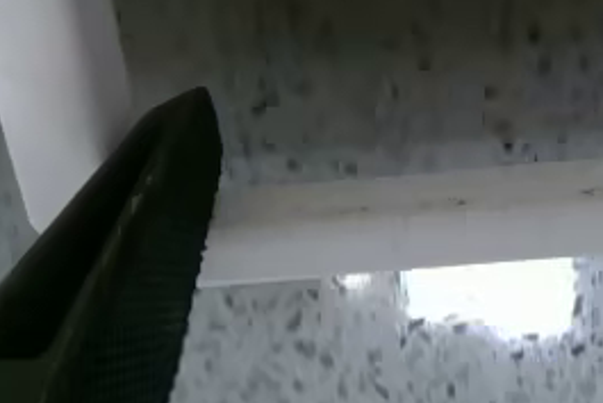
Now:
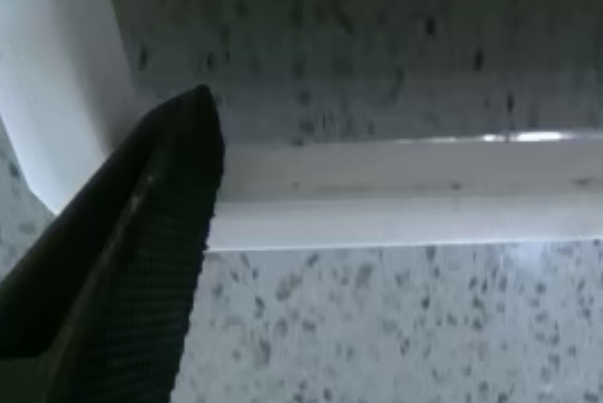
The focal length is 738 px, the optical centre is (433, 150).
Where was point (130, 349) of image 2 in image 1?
on the gripper
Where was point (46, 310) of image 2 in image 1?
on the gripper
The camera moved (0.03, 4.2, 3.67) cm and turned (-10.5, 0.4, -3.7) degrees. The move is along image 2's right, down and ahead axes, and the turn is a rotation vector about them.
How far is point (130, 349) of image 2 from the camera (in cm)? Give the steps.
Match in image 1: it moves with the camera, so can't triangulate
Depth by eye ≈ 8.3 cm
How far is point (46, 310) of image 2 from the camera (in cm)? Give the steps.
Match in image 1: it moves with the camera, so can't triangulate
Depth by eye ≈ 7.7 cm
